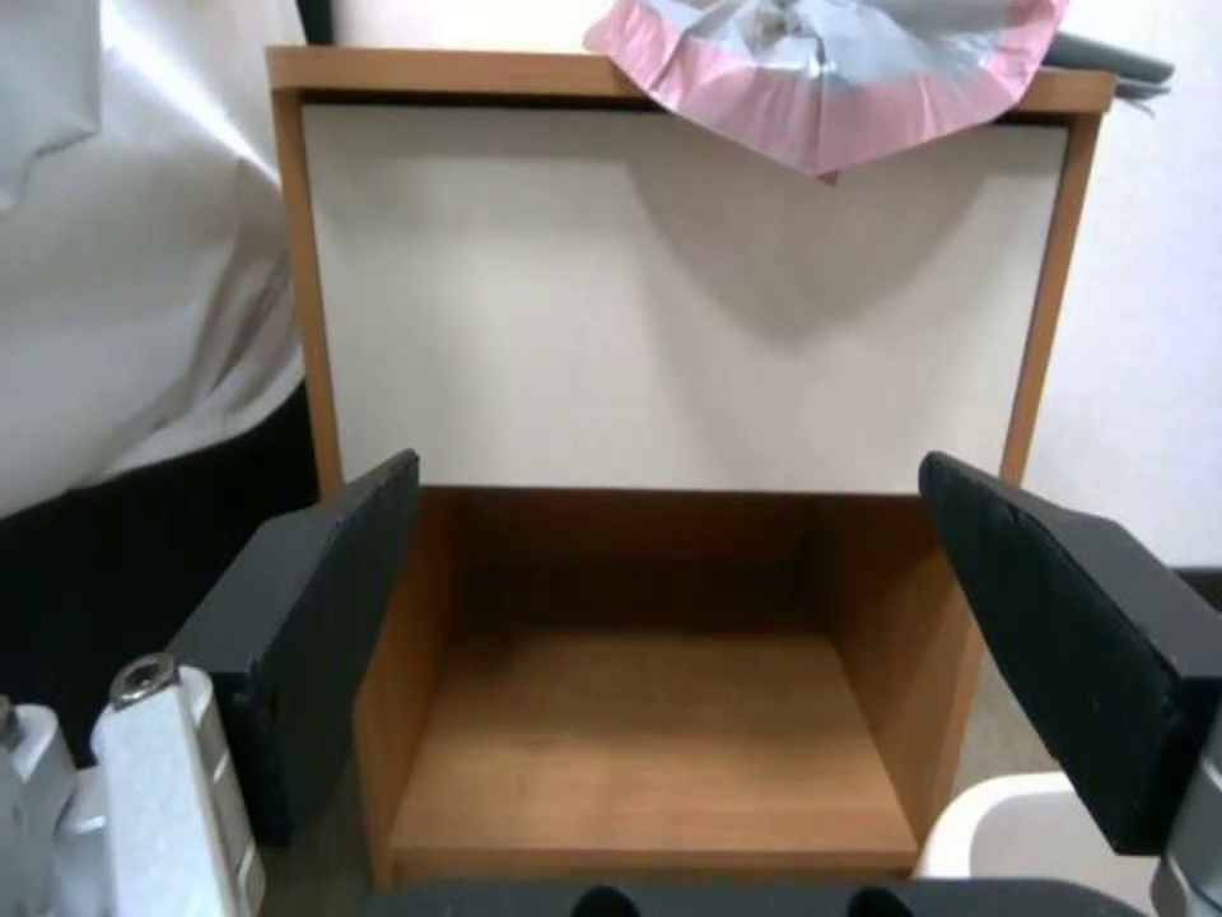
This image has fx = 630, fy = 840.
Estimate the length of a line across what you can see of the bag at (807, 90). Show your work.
Real size ≈ 15.7 cm
Opposite edges: (640, 90), (1026, 90)
Apparent size = 1026 - 640 = 386 px
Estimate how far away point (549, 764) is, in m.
0.49
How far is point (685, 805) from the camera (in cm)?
47.0
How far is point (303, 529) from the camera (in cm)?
9.7
